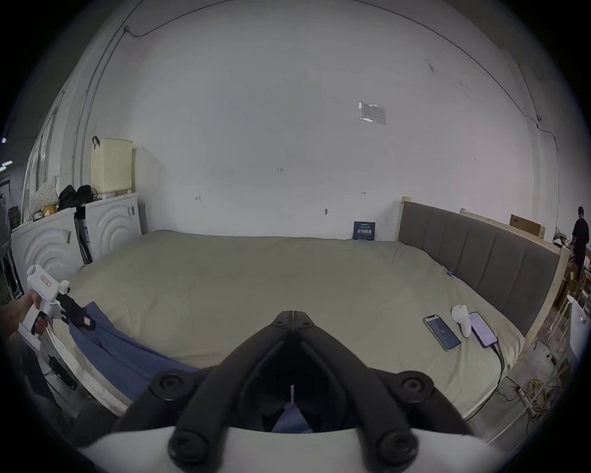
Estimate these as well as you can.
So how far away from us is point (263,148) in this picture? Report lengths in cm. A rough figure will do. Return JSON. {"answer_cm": 111}
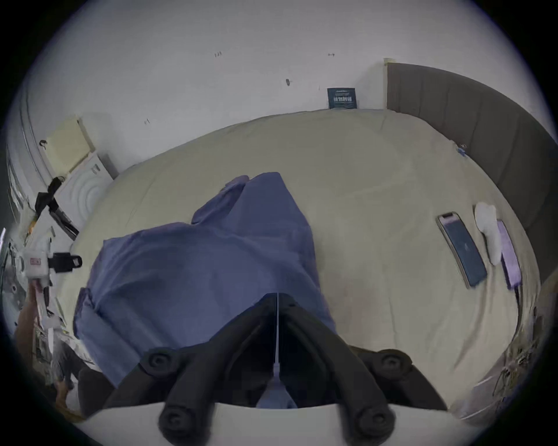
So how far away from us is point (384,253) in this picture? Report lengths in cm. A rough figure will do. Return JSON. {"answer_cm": 20}
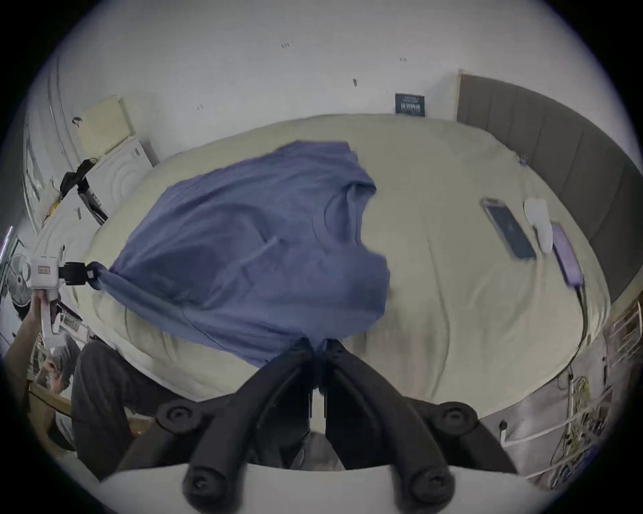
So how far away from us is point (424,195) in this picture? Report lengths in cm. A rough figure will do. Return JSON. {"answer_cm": 30}
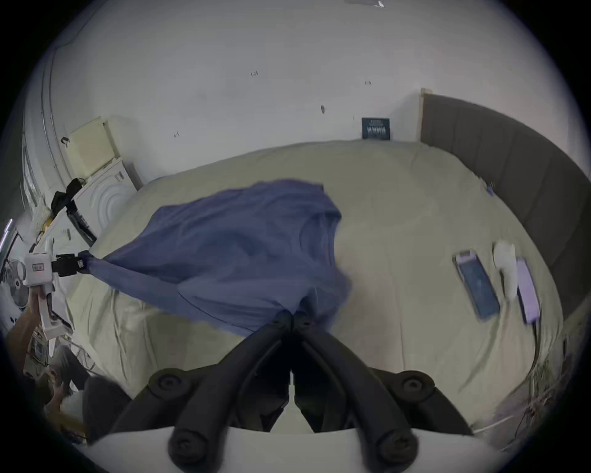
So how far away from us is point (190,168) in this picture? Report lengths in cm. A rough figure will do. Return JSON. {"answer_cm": 108}
